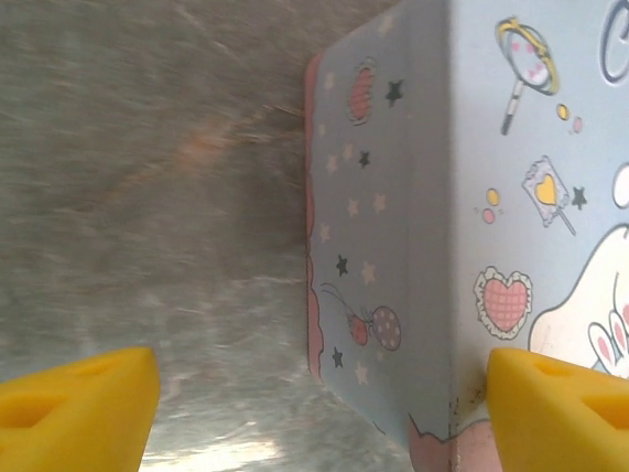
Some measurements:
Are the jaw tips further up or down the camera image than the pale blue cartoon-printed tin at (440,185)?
Down
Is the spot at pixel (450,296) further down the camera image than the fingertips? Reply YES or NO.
NO
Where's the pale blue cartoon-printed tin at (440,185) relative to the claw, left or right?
Right
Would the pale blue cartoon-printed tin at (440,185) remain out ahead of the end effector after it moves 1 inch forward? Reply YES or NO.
NO
